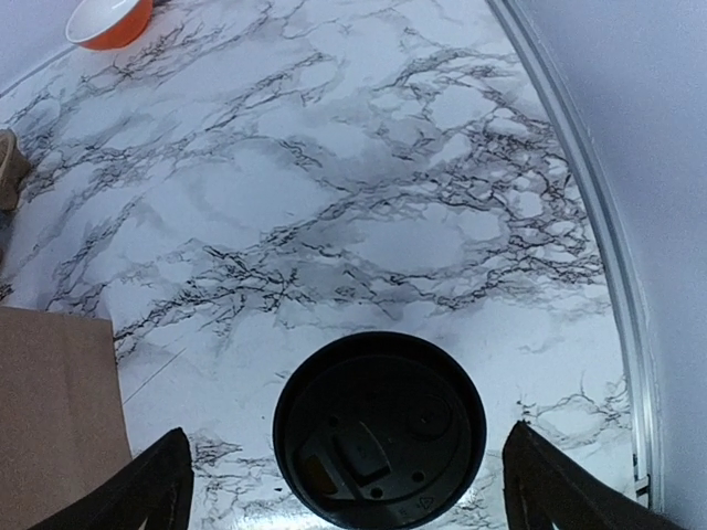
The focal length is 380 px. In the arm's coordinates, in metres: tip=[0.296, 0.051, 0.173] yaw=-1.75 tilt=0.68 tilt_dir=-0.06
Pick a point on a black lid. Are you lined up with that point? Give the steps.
Black lid: pixel (379, 428)
Going straight down, the gripper lands at: (359, 421)
Error right in the image ≈ 0.008 m
Error up in the image ≈ -0.004 m
Image right, in the arm's axes = (cos(yaw), sin(yaw)) = (cos(-1.75), sin(-1.75)) = (-0.178, -0.984)
Image up, in the arm's axes = (-sin(yaw), cos(yaw)) = (0.984, -0.178)
Move = error right × image right + error up × image up = 0.008 × (-0.178, -0.984) + (-0.004) × (0.984, -0.178) = (-0.005, -0.007) m
New position = tip + move = (0.296, 0.051) + (-0.005, -0.007) = (0.291, 0.044) m
Distance to move = √((-0.005)² + (-0.007)²) = 0.009 m
Lined up (within 0.02 m)? 0.009 < 0.02, so yes
